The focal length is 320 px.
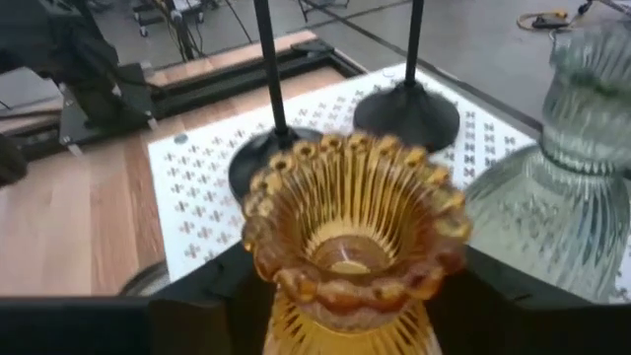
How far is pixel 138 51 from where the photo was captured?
2.804 m

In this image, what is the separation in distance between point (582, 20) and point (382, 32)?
5.094 feet

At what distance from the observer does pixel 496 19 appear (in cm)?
280.5

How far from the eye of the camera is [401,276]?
0.061m

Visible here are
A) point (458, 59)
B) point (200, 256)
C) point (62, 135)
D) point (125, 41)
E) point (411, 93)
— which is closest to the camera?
point (200, 256)

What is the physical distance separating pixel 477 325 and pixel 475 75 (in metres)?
2.489

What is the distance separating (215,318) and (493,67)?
266.3 cm

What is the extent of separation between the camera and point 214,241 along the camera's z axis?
0.158 metres

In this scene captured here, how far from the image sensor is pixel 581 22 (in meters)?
2.515

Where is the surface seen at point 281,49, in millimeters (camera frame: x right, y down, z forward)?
(-68, -247, 603)

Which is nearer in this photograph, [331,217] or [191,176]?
[331,217]

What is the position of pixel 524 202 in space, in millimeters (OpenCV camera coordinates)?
(76, 8, 118)

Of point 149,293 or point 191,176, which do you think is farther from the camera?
point 149,293

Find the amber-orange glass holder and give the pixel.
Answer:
(350,232)

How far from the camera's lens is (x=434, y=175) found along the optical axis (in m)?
0.072

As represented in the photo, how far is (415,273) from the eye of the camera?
6.2cm

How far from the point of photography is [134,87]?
502mm

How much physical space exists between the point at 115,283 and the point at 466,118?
13.07 inches
